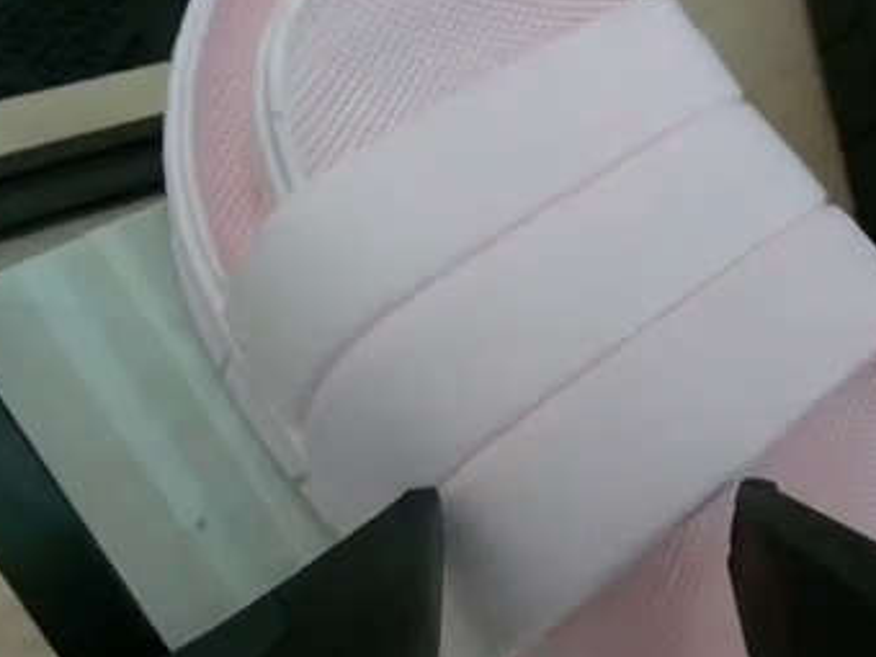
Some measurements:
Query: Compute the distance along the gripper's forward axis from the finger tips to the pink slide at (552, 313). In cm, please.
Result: 1.4
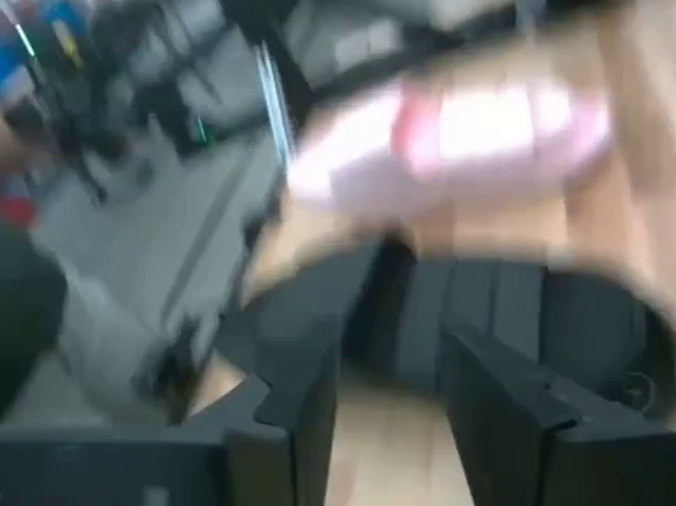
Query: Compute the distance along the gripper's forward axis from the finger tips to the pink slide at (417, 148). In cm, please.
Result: 28.7
